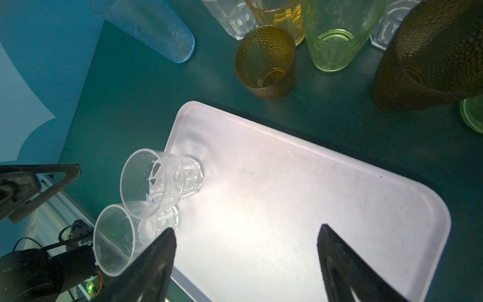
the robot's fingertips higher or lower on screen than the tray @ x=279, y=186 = lower
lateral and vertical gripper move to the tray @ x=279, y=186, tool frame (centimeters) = 5.5 right; 7.7 down
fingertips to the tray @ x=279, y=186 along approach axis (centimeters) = 12.6
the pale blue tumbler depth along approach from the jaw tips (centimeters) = 23.2
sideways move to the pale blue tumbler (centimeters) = 13.2 left
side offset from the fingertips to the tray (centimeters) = 5.5 right
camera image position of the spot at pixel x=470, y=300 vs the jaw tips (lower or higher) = lower
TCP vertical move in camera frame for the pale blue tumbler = up
